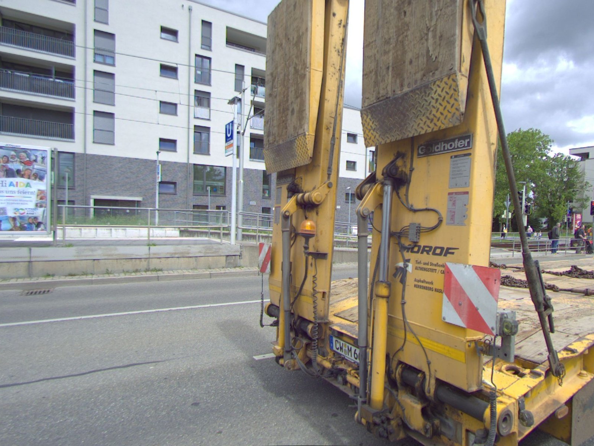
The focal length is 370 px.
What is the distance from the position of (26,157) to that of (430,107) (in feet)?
30.0

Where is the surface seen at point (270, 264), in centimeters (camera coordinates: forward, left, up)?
(344, 24, -37)

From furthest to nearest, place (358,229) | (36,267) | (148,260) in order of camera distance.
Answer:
(148,260), (36,267), (358,229)

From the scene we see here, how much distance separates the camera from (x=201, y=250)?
9955 millimetres

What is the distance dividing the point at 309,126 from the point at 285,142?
0.23 meters

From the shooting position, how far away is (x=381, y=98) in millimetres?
1989

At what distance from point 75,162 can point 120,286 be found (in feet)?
78.6

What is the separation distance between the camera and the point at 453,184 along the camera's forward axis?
1.78 meters

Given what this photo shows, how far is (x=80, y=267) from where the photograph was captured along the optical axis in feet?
28.2

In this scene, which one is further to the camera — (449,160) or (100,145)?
(100,145)

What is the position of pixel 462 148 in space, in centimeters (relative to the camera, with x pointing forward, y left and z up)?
(170, -78, 34)

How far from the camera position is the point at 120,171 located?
28867 mm

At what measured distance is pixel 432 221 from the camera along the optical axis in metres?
1.82

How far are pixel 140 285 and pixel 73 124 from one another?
24572mm

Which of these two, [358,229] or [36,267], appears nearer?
[358,229]

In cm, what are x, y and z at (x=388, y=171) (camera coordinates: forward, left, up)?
(214, -54, 29)

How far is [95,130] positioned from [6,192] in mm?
22831

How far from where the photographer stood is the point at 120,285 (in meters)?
7.88

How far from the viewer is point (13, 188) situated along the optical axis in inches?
318

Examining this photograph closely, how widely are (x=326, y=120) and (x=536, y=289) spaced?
7.86 ft

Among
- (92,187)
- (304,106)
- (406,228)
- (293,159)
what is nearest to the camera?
(406,228)

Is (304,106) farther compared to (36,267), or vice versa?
(36,267)

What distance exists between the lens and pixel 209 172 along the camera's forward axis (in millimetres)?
36924
